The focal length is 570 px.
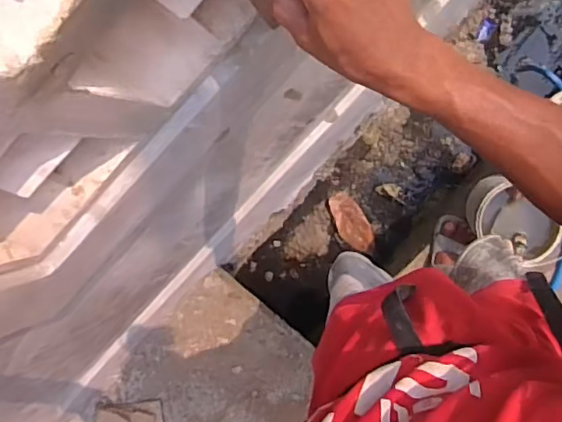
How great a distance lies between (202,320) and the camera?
1336 mm

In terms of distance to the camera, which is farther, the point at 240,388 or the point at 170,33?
the point at 240,388

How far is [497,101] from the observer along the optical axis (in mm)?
382

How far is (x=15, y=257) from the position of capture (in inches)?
23.08

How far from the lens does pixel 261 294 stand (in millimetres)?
1737

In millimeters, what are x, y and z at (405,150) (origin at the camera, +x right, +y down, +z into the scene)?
(361, -172, 1600)

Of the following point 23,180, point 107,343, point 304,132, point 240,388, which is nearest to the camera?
point 23,180

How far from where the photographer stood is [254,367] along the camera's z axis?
134.8 centimetres

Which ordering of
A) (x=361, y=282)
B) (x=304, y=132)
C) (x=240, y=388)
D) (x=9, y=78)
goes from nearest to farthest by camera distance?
(x=9, y=78) → (x=361, y=282) → (x=304, y=132) → (x=240, y=388)

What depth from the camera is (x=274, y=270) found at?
1.725 metres

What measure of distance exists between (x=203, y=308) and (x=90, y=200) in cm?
76.8

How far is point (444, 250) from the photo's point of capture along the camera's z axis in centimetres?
124.9

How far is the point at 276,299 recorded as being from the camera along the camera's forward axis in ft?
5.716

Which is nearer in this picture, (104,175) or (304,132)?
(104,175)

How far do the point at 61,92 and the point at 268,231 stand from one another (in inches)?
41.15

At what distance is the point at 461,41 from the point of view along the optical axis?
150.4 centimetres

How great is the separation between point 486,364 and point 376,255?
4.094ft

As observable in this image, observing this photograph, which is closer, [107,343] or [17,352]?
[17,352]

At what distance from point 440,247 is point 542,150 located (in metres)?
0.912

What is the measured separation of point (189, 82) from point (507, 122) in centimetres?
30.3

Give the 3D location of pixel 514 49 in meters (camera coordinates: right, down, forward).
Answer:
(0.654, -0.454, 1.514)

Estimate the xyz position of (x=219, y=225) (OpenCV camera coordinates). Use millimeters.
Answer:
(-110, 28, 1098)

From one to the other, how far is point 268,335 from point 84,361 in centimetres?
38.6
